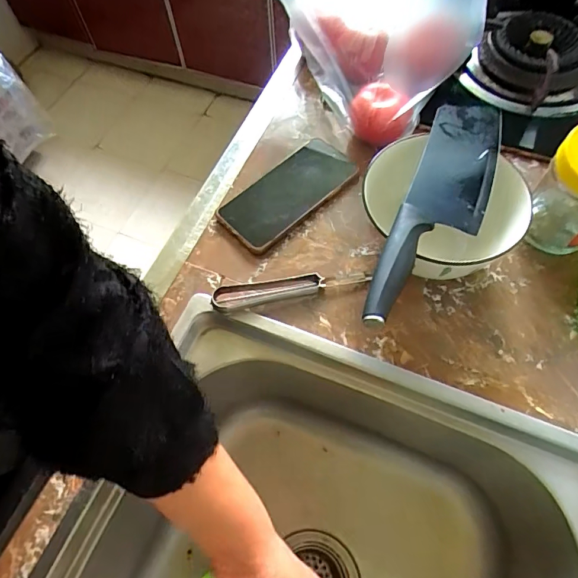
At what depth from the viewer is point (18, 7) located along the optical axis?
5.918 ft

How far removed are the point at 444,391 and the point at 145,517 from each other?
0.367 metres

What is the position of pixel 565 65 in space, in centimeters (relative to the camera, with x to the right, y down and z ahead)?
(34.7, -28.0, 54.3)

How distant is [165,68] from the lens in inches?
67.12

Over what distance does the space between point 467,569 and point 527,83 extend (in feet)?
1.923

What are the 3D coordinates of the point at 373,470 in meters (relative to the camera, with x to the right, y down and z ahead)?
(0.101, 0.218, 0.519)

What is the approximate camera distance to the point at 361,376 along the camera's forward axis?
40.7cm

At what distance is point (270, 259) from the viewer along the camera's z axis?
46.7cm

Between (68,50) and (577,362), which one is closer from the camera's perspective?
(577,362)

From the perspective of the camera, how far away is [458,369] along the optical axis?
0.407 m

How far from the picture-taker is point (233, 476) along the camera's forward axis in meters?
0.293

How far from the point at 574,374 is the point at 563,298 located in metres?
0.079

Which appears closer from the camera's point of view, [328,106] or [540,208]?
[540,208]

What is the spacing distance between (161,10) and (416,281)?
1.441 meters

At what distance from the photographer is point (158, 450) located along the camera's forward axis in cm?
26.0

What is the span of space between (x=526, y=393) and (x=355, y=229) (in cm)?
23.0

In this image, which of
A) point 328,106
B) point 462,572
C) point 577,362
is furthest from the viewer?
point 328,106

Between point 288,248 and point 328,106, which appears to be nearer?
point 288,248

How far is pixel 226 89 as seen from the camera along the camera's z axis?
1.625 meters

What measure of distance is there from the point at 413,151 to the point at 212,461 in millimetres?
343

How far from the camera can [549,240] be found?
18.40 inches

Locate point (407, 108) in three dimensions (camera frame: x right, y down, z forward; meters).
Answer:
(0.133, -0.203, 0.488)

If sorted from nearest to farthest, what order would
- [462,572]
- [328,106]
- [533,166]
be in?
[462,572] → [533,166] → [328,106]
